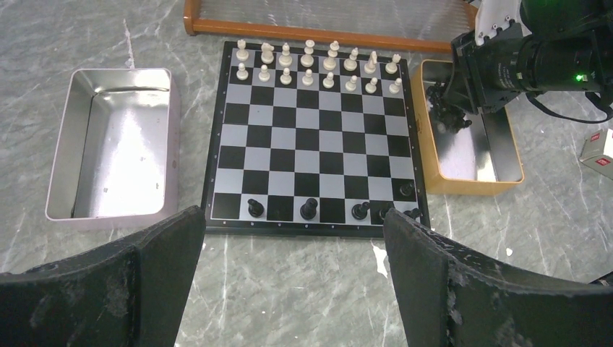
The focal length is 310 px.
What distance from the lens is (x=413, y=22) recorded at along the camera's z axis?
545mm

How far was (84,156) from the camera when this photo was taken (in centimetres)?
38.3

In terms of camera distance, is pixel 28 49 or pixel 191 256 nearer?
pixel 191 256

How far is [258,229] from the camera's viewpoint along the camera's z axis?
14.25 inches

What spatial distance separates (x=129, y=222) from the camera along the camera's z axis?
33.8 cm

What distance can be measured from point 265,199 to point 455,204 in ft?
0.84

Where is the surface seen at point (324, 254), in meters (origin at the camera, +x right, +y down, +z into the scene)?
(0.022, 0.096, 0.376)

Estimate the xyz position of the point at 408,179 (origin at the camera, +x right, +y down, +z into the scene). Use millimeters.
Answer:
(135, 6, 410)

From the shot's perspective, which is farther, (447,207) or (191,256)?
(447,207)

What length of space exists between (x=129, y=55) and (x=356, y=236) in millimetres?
409

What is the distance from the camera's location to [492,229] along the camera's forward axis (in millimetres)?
415

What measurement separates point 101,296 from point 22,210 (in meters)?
0.39

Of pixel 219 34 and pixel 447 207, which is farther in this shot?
pixel 219 34

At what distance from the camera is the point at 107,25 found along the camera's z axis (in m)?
0.46

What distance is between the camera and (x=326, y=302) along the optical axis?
0.36 metres

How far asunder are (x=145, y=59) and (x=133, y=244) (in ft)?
1.45

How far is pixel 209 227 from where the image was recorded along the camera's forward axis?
35.6 centimetres

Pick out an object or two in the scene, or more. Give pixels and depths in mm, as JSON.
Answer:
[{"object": "board", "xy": [306, 144], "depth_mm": 410}]
